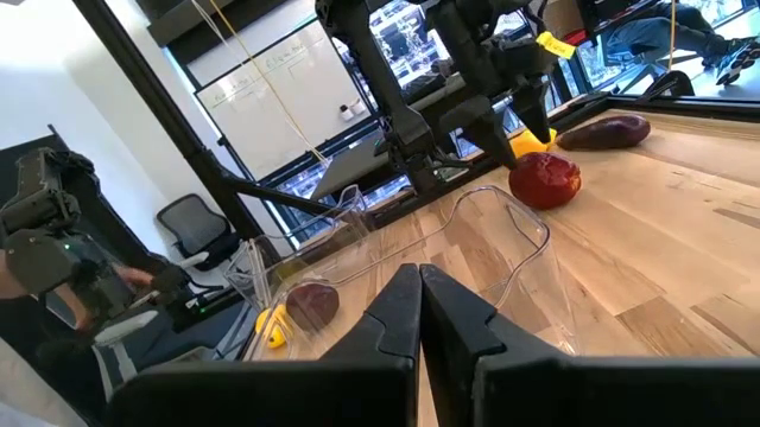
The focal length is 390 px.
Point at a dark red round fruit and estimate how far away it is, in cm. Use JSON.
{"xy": [544, 177], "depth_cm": 48.6}
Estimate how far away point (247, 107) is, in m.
3.215
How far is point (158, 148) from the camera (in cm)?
334.5
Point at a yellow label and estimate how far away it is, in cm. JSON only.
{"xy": [563, 49], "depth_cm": 41.8}
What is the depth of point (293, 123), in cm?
328.0
